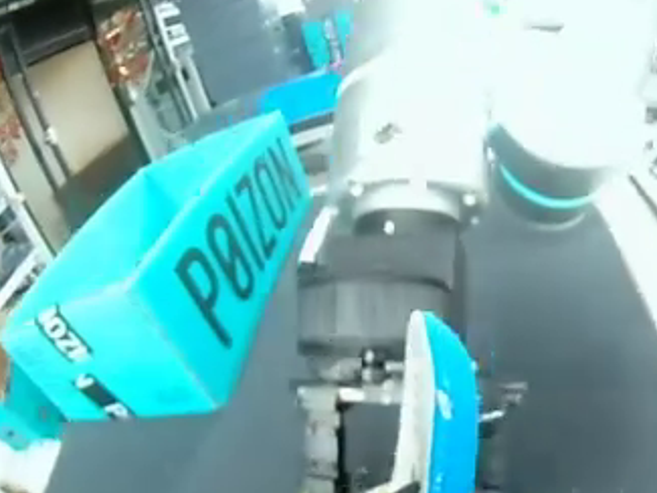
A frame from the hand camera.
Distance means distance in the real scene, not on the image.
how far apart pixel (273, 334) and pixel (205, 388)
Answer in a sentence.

Taking depth into account, pixel (273, 334) and pixel (205, 388) are 102 mm apart.

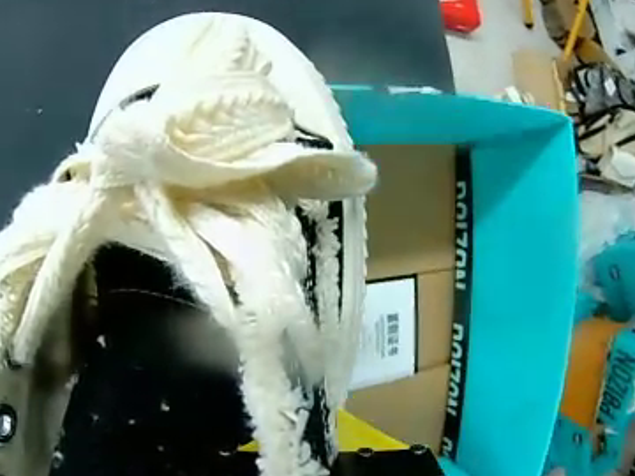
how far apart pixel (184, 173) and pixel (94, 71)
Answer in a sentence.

Taking depth into account, pixel (184, 173) and pixel (94, 71) are 320 mm apart.

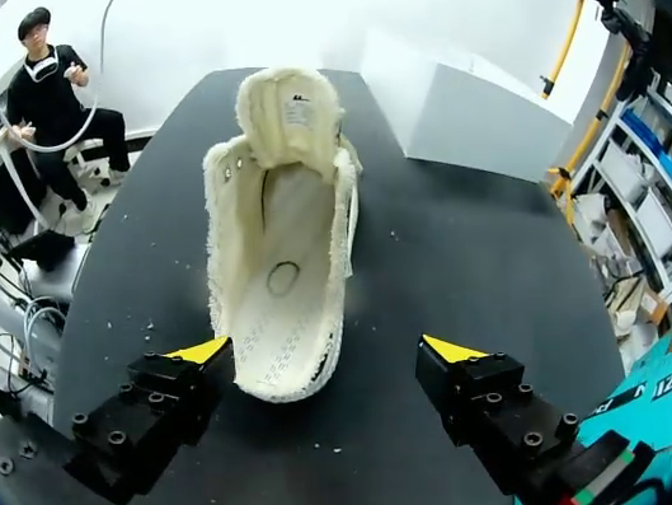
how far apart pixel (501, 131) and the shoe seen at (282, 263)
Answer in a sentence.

Taking depth into account, pixel (501, 131) and the shoe seen at (282, 263) are 342 mm apart.

